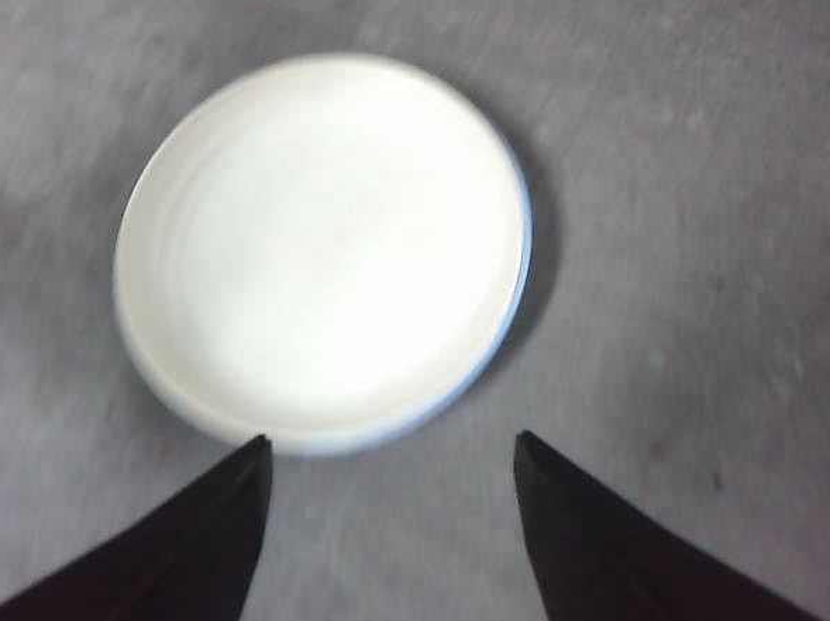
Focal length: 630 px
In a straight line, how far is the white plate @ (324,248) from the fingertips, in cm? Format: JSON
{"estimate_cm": 22.1}
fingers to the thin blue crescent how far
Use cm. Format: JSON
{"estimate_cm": 17.1}
